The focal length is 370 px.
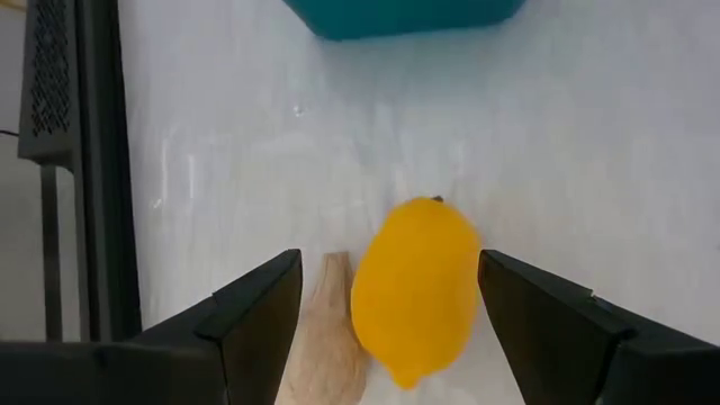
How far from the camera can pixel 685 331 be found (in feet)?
0.458

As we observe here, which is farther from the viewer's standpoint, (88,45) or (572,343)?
(88,45)

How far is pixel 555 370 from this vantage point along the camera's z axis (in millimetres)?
73

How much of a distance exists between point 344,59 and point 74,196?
163 mm

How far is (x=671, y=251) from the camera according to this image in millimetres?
143

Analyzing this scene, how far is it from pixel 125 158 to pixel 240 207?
80mm

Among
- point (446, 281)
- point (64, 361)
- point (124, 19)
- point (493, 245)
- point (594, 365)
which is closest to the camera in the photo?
point (64, 361)

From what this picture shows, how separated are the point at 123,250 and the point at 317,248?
0.362 feet

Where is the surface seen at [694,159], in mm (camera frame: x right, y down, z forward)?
(133, -19, 145)

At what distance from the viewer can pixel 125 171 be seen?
206 millimetres

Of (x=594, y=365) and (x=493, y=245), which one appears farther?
(x=493, y=245)

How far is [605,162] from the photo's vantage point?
0.152m

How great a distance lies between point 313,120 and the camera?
0.185 m

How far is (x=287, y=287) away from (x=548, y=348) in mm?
59

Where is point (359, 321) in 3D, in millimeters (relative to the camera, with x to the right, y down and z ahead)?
(-1, 41, 130)

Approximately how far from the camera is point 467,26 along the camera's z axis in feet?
0.560

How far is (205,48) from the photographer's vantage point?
204 mm
